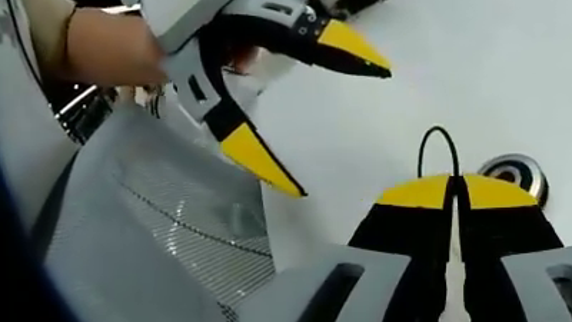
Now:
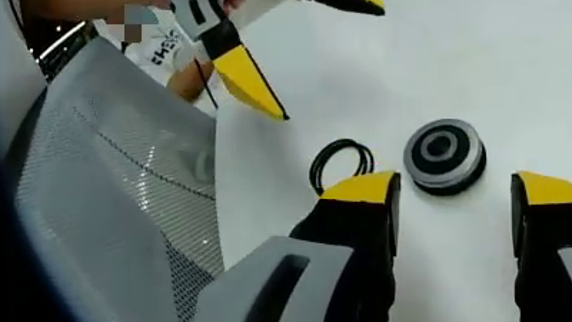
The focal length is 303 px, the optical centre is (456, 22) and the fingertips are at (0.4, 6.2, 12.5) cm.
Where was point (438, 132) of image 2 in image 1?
[501, 167]
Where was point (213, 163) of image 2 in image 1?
[265, 223]
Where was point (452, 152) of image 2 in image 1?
[518, 184]
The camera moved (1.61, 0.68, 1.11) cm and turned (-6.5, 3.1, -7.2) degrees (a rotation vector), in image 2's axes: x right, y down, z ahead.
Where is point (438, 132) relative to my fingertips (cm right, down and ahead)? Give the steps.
Same point in image 1: (501, 167)
Lens distortion: too large to triangulate
Estimated depth ≈ 15.5 cm
Right of the camera ≈ -1.0 cm
Down from the camera ≈ 5.9 cm
From the fingertips = (right, down, depth) − fingertips = (-1.0, 5.9, 15.5) − (0.4, 6.2, 12.5) = (-1.4, -0.3, 3.0) cm
Would the fingertips close on that exact spot? no
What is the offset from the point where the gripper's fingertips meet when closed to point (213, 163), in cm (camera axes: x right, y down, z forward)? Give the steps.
Same point in image 1: (265, 223)
Lens distortion: too large to triangulate
Estimated depth ≈ 19.3 cm
Right of the camera ≈ -22.9 cm
Down from the camera ≈ 13.3 cm
From the fingertips = (right, down, depth) − fingertips = (-22.9, 13.3, 19.3) − (0.4, 6.2, 12.5) = (-23.3, 7.1, 6.8) cm
Would the fingertips close on that exact spot? no
